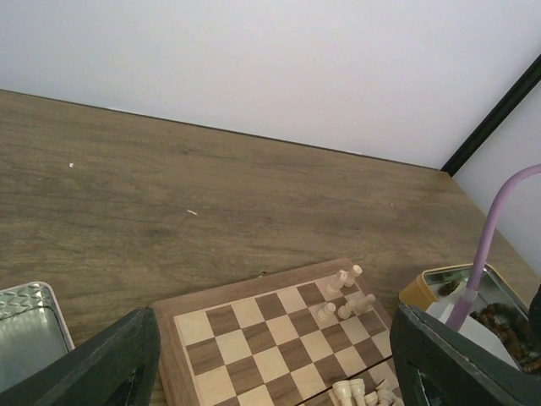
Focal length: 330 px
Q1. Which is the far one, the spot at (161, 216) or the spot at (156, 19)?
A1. The spot at (156, 19)

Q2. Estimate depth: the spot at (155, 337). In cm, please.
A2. 9.3 centimeters

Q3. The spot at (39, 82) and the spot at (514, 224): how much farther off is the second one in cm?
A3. 23.8 centimeters

